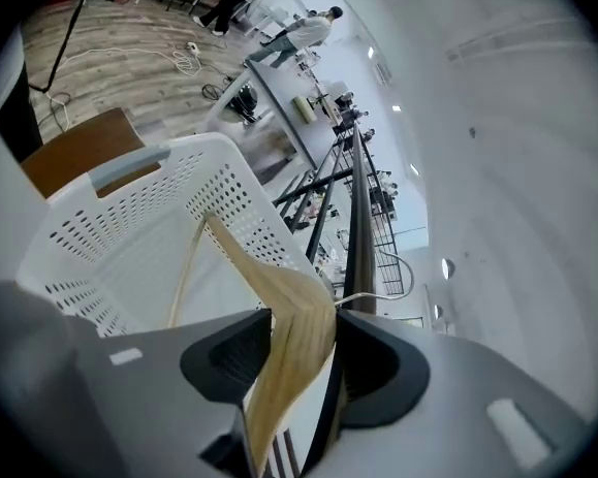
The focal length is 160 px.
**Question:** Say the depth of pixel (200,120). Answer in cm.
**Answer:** Close to 110.4 centimetres.

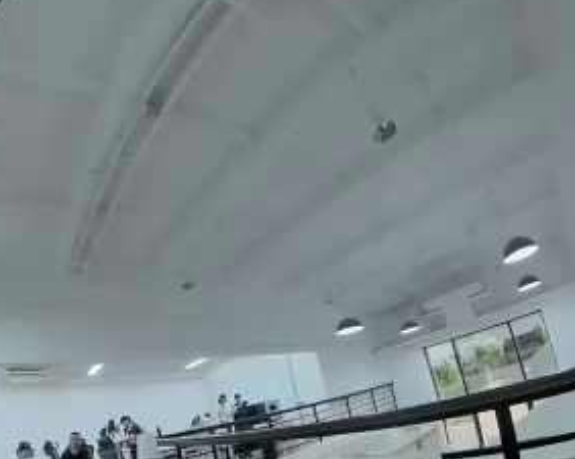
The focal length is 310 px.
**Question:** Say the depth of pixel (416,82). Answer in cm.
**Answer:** Close to 293.3 centimetres.

